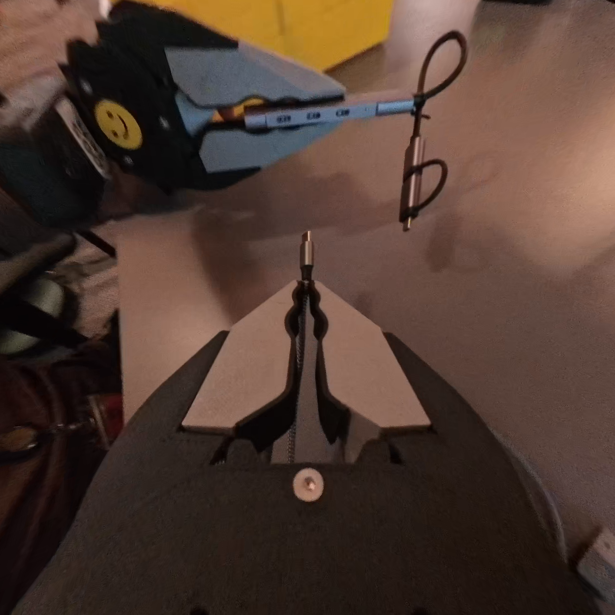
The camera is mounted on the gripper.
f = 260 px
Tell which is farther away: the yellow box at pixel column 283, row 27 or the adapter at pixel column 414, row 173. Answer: The yellow box
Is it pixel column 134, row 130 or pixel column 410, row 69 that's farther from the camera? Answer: Pixel column 410, row 69
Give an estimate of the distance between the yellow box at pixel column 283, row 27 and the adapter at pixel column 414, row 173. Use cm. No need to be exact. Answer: 23 centimeters
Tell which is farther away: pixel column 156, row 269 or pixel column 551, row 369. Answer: Pixel column 156, row 269
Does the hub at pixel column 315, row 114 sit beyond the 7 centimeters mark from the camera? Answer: Yes
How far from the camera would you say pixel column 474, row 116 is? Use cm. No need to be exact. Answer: 25 centimeters
